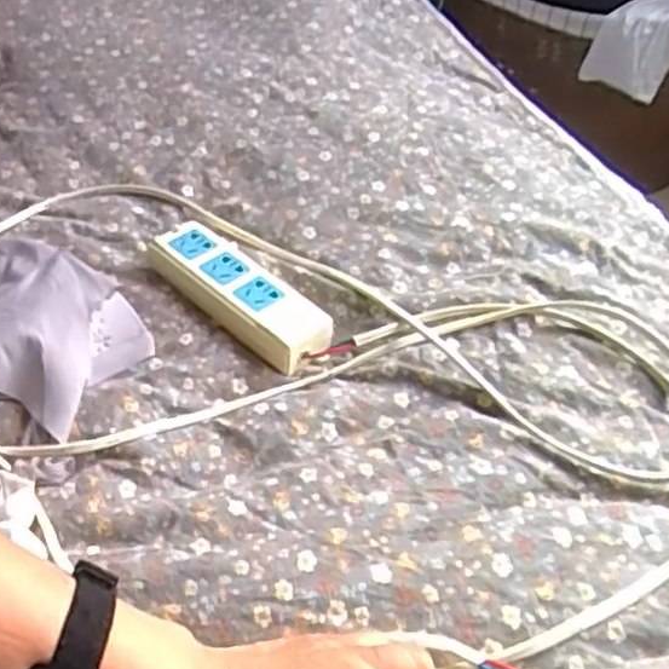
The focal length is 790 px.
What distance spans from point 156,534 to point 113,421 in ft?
0.324

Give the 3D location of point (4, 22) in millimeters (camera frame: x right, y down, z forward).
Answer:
(-443, -419, 995)

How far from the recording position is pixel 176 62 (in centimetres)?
86.4

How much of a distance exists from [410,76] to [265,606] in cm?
61.3

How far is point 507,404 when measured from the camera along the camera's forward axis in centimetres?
57.2

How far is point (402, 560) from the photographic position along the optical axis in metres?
0.483

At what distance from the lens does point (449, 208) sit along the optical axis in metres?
0.708

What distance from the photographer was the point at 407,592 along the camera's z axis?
1.545 feet

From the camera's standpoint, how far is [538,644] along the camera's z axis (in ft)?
1.513

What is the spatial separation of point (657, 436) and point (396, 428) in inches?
6.76

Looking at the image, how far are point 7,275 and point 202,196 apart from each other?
0.198m

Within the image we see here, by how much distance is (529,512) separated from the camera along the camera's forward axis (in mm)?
511

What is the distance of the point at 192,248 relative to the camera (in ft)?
2.196

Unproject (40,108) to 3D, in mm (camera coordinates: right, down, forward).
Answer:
(-333, -256, 849)

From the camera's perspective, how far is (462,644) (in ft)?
1.505

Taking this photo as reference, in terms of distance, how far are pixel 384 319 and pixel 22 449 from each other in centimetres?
28.9

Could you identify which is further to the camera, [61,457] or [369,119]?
[369,119]

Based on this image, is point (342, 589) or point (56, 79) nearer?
point (342, 589)

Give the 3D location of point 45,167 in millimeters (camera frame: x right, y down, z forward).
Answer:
(-303, -175, 788)

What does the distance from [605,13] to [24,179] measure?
0.854 metres

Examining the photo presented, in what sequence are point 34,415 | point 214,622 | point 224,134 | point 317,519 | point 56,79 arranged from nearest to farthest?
point 214,622, point 317,519, point 34,415, point 224,134, point 56,79

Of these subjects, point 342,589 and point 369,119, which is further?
point 369,119

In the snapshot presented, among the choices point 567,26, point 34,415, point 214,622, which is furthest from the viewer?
point 567,26
